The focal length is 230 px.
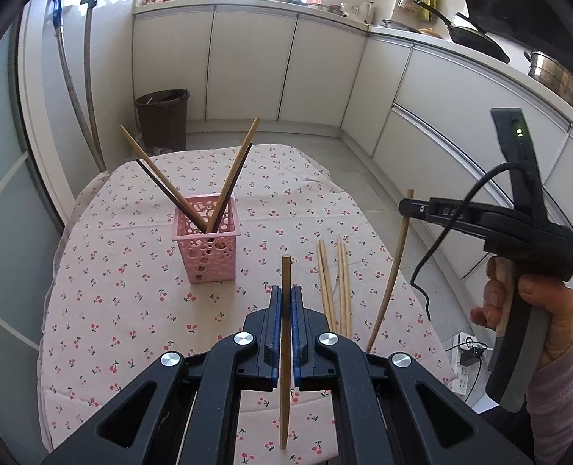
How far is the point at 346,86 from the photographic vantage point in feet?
3.687

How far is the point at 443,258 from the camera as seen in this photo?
74.1cm

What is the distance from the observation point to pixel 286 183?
1.607ft

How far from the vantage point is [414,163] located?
0.821 m

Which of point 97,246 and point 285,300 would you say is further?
point 97,246

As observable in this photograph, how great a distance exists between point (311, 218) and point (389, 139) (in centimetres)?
77.2

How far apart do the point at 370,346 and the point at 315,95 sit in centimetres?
126.6

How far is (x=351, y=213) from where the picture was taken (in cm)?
47.5

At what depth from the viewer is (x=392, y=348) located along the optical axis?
11.14 inches

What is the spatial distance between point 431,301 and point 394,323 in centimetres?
49.2

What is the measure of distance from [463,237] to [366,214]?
40.7 centimetres

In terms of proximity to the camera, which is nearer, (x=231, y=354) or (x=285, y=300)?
(x=231, y=354)

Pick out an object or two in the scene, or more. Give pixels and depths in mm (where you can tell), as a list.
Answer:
- wooden chopstick (285, 368)
- round desk (98, 292): 258 mm

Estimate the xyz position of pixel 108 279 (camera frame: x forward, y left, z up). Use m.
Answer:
(0.277, 0.273, -0.071)

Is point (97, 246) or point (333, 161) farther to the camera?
point (333, 161)

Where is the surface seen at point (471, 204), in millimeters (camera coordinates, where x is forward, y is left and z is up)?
(112, -115, 18)

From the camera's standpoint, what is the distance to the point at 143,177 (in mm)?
445

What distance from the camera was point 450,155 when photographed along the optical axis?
2.085 ft
